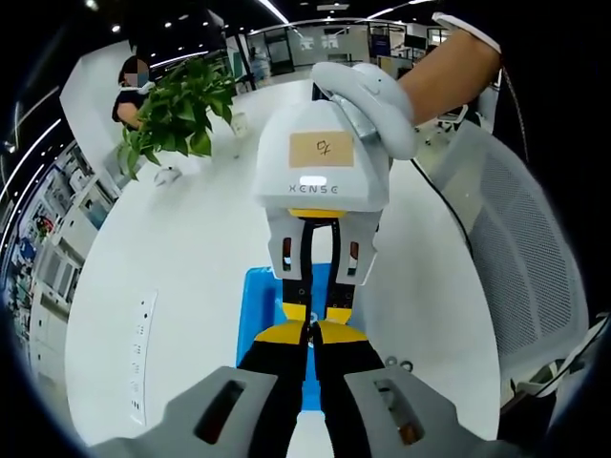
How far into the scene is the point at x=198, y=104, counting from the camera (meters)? about 0.368 m
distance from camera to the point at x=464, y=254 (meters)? about 0.259 m
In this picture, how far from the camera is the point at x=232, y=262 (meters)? about 0.320 m
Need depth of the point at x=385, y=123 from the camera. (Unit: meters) about 0.073 m
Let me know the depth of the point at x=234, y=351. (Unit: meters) about 0.226 m
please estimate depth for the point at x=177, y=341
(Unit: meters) about 0.237 m
